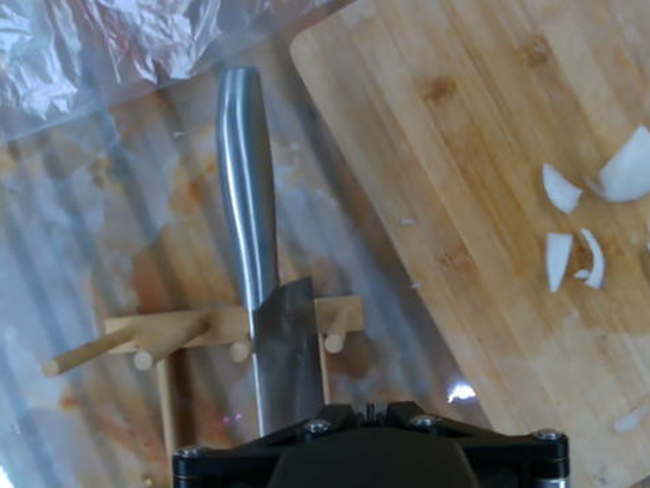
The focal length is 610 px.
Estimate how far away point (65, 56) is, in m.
0.382
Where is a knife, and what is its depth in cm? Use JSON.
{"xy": [287, 374], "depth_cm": 32.5}
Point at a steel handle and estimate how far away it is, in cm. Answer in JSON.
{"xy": [243, 129], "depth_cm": 29.3}
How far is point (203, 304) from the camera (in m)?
0.391
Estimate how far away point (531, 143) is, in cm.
37.0
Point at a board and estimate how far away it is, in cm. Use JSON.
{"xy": [469, 90], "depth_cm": 37.0}
